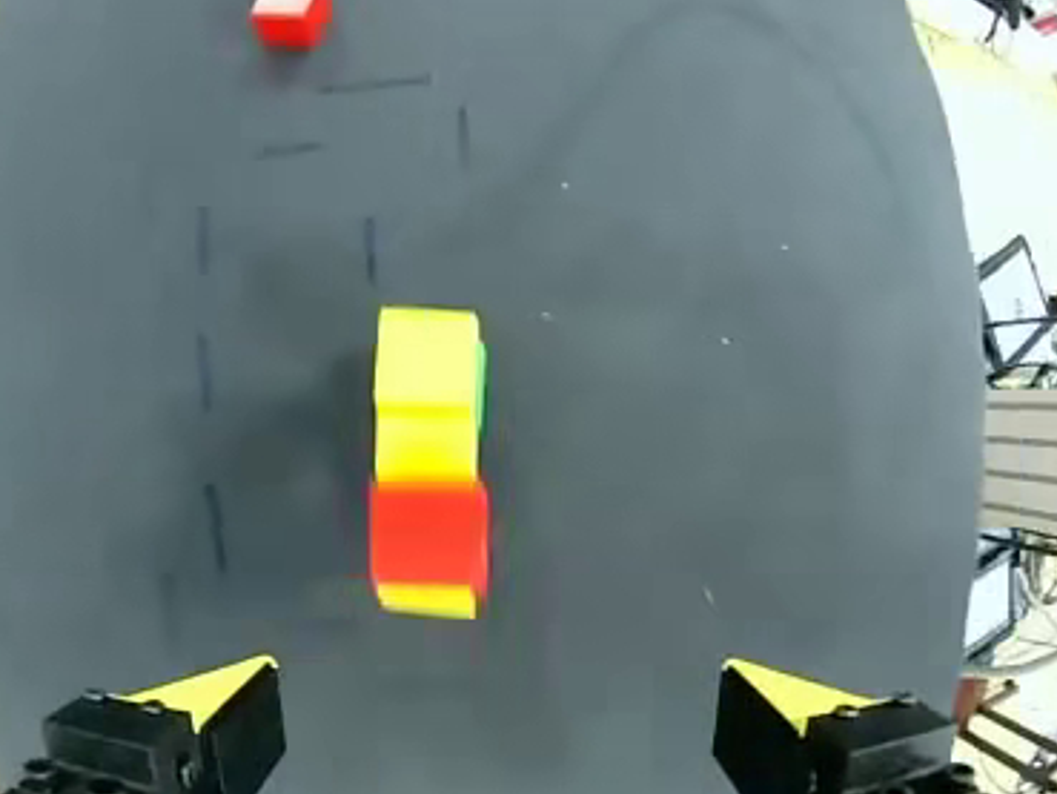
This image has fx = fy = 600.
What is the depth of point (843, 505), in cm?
29.7
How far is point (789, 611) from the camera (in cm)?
29.7
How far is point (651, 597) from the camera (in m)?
0.288
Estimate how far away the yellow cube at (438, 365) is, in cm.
18.6
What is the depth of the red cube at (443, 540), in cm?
15.8
